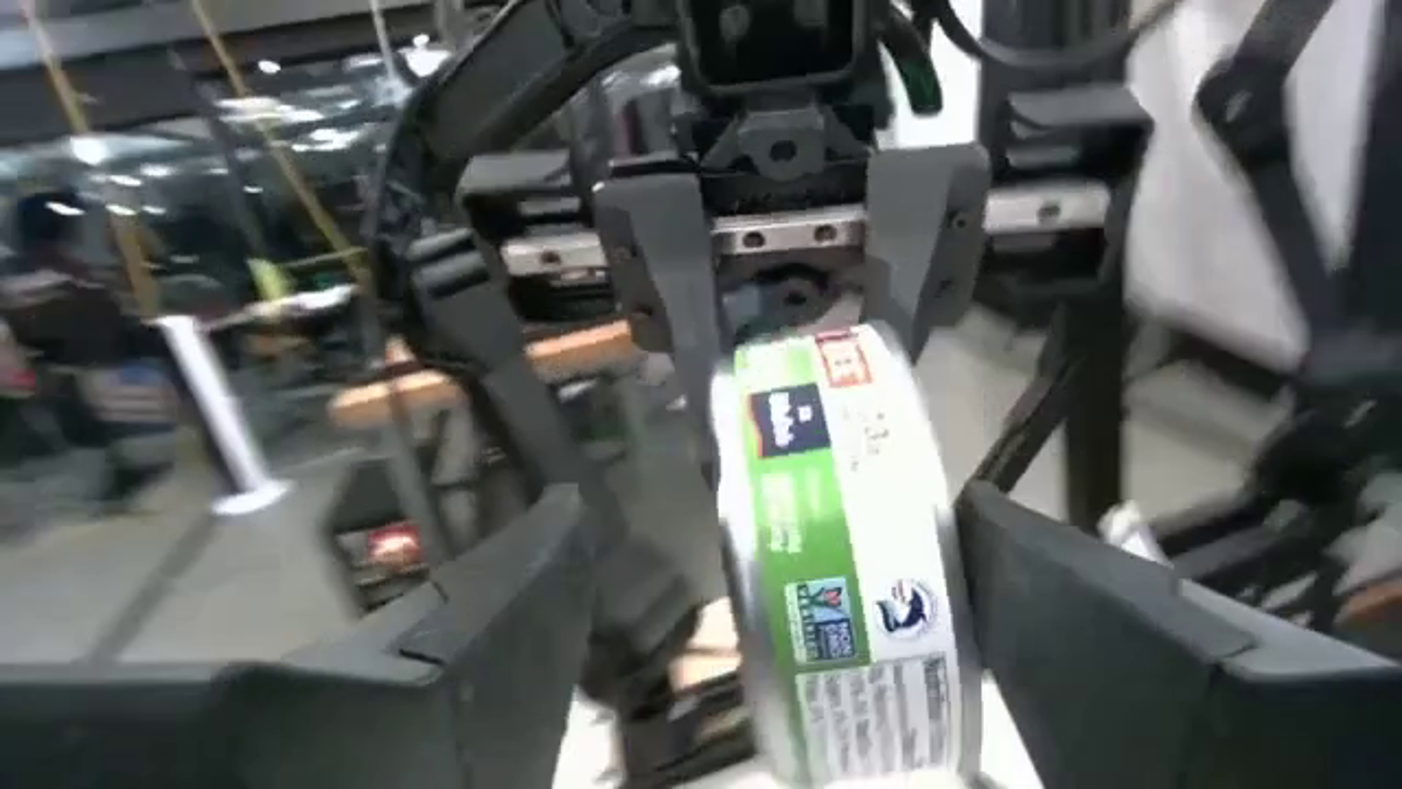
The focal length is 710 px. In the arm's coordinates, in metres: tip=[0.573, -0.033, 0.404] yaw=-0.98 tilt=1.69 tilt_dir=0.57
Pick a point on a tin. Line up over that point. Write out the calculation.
Tin: at (859, 669)
Spot straight below the gripper: (773, 525)
Error right in the image ≈ 0.008 m
Error up in the image ≈ -0.015 m
Image right, in the arm's axes = (cos(yaw), sin(yaw)) = (cos(-0.98), sin(-0.98)) = (0.557, -0.830)
Image up, in the arm's axes = (-sin(yaw), cos(yaw)) = (0.830, 0.557)
Move = error right * image right + error up * image up = 0.008 * (0.557, -0.830) + (-0.015) * (0.830, 0.557) = (-0.008, -0.015) m
Target = tip + move = (0.573, -0.033) + (-0.008, -0.015) = (0.565, -0.048) m
Distance to move = sqrt((-0.008)^2 + (-0.015)^2) = 0.017 m
Lined up to begin with (within 0.02 m)? 0.017 < 0.02, so yes
